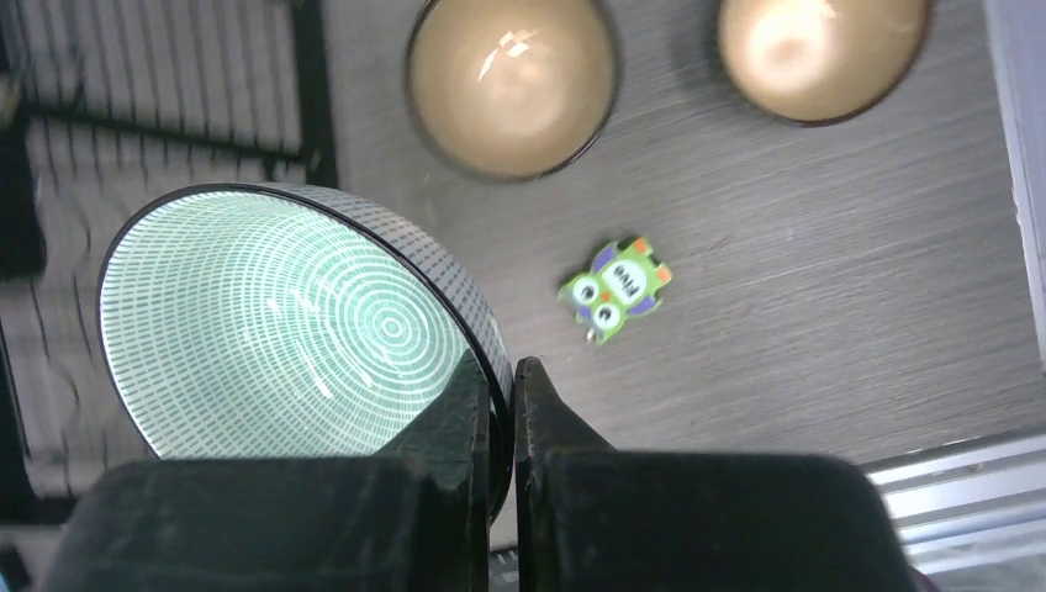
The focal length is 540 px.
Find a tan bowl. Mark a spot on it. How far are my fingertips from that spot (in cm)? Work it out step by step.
Where the fingertips would meet: at (505, 367), depth ≈ 14.9 cm
Tan bowl: at (510, 58), depth ≈ 34.5 cm
Ahead = object depth - fingertip depth = 34.5 - 14.9 = 19.6 cm
Right of the fingertips ≈ -0.1 cm
Down from the fingertips ≈ -17.7 cm
Distance = √(ahead² + right² + down²) = √(19.6² + (-0.1)² + (-17.7)²) = 26.4 cm
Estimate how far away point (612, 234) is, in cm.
37.7
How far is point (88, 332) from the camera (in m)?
0.42
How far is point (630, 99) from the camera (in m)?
0.36
